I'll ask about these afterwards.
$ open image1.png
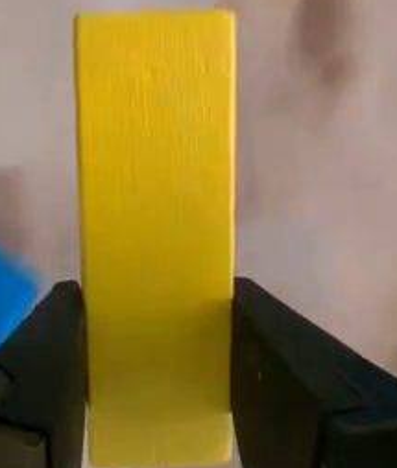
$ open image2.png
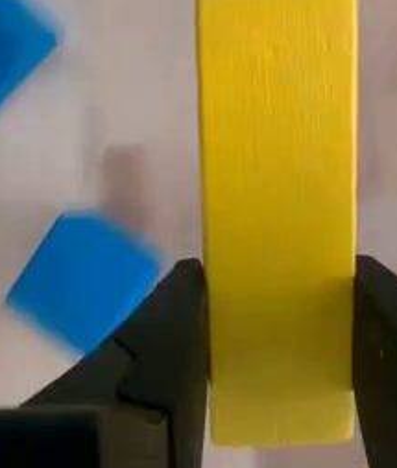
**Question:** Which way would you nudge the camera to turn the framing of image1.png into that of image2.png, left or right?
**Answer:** Left.

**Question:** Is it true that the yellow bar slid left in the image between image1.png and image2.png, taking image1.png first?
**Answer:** No.

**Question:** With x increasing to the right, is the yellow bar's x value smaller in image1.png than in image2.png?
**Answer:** Yes.

